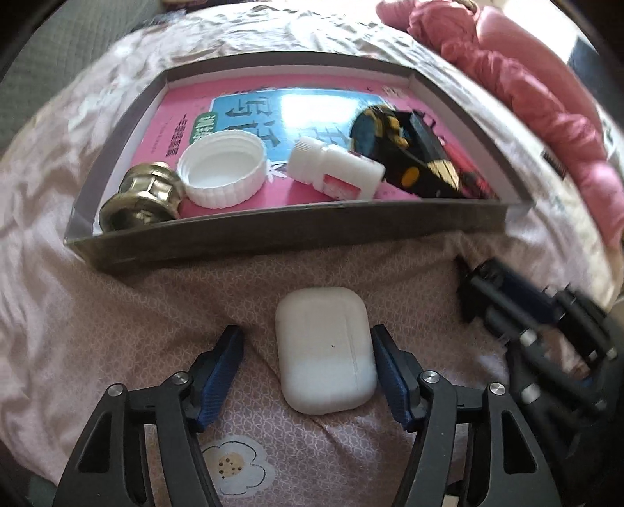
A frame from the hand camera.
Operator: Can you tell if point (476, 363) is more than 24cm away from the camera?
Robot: No
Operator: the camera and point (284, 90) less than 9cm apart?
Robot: No
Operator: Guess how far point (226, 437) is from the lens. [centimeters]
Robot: 8.0cm
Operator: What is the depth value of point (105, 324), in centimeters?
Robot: 8.7cm
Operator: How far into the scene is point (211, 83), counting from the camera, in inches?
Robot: 7.3in
